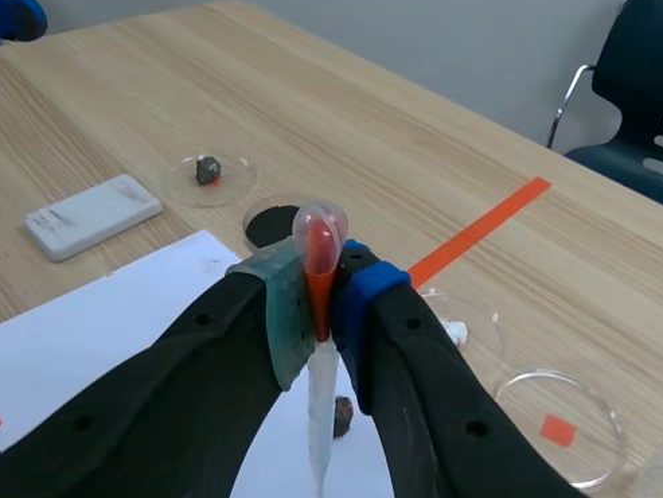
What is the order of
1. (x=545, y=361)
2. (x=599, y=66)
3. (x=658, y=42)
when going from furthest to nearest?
(x=599, y=66) > (x=658, y=42) > (x=545, y=361)

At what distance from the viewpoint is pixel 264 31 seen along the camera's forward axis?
0.823 m

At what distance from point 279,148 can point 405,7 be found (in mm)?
717

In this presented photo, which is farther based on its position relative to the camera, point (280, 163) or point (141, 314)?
point (280, 163)

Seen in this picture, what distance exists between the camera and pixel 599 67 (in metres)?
1.013

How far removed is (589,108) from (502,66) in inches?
8.44

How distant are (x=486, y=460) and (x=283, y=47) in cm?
79.5

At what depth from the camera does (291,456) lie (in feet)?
1.104

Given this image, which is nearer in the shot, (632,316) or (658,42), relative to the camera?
(632,316)

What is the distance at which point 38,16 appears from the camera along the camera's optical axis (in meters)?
0.260

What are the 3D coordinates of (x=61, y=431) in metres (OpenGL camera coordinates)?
(-0.032, -0.022, -0.064)

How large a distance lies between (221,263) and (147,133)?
22.8 centimetres

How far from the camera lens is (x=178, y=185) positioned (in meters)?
0.537

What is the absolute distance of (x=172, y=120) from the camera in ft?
2.050

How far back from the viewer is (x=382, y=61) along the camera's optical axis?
123.3 centimetres

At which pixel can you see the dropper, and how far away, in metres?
(320,232), 0.102 metres

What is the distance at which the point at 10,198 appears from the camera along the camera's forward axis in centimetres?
51.2

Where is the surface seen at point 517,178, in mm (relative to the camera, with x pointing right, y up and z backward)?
(206, 78, -569)
